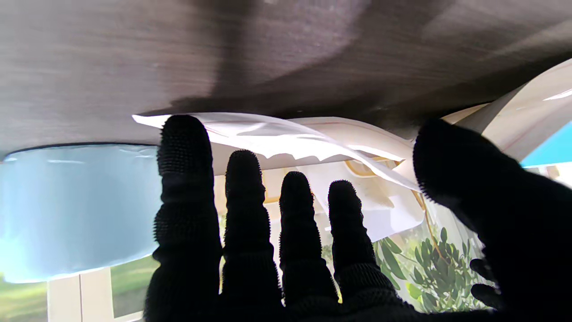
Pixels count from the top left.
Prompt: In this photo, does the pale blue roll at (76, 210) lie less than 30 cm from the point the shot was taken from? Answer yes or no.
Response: yes

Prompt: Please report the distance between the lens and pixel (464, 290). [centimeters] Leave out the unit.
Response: 68.0

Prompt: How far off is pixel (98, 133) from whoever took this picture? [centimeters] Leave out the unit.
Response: 11.2

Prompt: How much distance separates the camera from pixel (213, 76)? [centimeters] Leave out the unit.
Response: 7.4

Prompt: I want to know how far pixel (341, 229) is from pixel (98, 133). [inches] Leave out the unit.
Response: 4.8

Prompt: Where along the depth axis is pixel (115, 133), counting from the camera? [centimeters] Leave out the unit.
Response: 11.6

